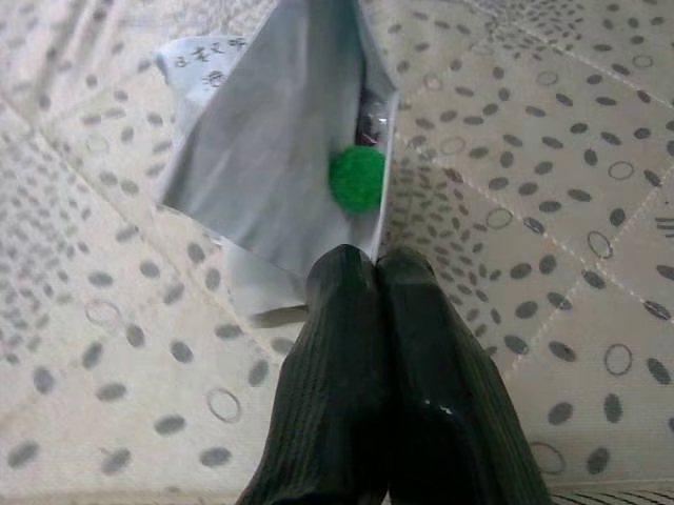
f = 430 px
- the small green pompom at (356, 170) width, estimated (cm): 1.6
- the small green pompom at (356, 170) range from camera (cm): 12.4
